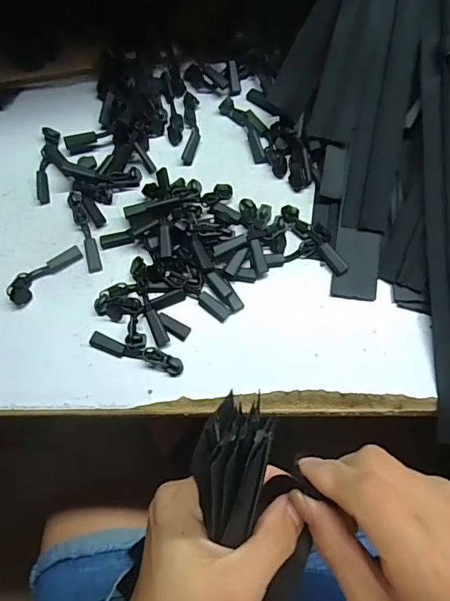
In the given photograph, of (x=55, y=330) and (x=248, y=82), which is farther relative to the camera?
(x=248, y=82)

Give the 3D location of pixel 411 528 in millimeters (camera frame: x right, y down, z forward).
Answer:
(72, 88, 174)

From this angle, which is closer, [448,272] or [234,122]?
[448,272]

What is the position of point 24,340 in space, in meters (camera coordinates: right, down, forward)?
(-0.133, 0.027, 0.302)

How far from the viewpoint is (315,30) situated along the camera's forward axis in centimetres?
31.6

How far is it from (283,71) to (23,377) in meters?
0.277

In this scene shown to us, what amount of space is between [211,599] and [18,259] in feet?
0.803

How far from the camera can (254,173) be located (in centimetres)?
34.1

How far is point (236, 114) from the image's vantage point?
35.4cm

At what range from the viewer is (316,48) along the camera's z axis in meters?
0.321

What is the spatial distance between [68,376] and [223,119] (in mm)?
224

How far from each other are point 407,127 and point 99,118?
22.6 centimetres

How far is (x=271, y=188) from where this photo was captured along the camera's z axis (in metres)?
0.336

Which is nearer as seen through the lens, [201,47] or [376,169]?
[376,169]

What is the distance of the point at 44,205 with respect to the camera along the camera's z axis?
13.16 inches

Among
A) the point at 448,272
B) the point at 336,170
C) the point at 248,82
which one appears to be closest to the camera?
the point at 448,272

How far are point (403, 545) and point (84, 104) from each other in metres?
0.358

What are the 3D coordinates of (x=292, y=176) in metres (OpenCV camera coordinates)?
(0.050, -0.092, 0.335)

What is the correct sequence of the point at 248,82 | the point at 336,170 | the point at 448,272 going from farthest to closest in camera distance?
the point at 248,82 > the point at 336,170 > the point at 448,272

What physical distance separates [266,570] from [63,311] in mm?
201

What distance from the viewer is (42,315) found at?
307mm

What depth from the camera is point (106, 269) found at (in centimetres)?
31.7

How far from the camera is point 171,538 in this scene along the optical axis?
7.83 inches
